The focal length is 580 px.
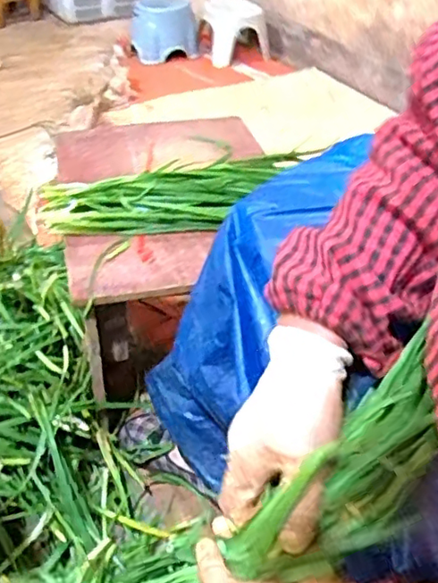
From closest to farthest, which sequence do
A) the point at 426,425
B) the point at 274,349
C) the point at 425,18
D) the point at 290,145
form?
the point at 426,425, the point at 274,349, the point at 425,18, the point at 290,145

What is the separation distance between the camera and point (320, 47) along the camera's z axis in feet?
5.659

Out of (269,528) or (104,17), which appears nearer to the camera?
(269,528)

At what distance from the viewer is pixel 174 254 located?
70.3 centimetres

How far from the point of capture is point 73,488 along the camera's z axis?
0.725 meters

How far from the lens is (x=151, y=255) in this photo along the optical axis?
0.692 meters

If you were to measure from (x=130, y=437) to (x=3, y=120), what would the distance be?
1126mm

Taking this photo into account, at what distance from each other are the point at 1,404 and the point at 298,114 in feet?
4.252

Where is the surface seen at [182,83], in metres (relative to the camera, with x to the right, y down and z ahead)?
(-0.117, -0.656, 1.813)

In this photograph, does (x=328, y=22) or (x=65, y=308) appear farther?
(x=328, y=22)

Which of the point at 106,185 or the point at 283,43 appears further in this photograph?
the point at 283,43

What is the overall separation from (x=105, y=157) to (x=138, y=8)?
116.8cm

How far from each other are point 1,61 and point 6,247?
126.9 centimetres

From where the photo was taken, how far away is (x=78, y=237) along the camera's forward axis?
70.4 centimetres

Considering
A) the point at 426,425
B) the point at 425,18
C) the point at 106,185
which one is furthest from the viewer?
the point at 425,18

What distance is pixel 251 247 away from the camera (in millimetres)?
524

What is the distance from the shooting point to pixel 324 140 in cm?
168.4

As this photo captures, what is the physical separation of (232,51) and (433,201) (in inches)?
69.01

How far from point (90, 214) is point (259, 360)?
1.017 ft

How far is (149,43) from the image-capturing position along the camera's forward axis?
1844mm

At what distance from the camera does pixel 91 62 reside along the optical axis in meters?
1.988

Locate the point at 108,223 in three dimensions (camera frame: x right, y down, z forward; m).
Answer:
(-0.138, -0.084, 0.707)

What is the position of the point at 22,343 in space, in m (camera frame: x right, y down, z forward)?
(-0.247, 0.065, 0.711)
